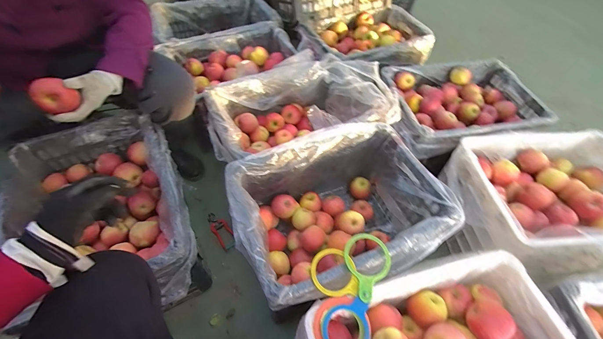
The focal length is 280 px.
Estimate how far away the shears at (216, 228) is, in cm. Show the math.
Edges: (209, 213), (232, 247)
Real span across the line of sight ≈ 13.5 cm
Apparent span = √((232 - 209)² + (247 - 213)²) = 41 px
Distance = focal length × real span / apparent span = 280 × 13.5 / 41 = 92.2 cm
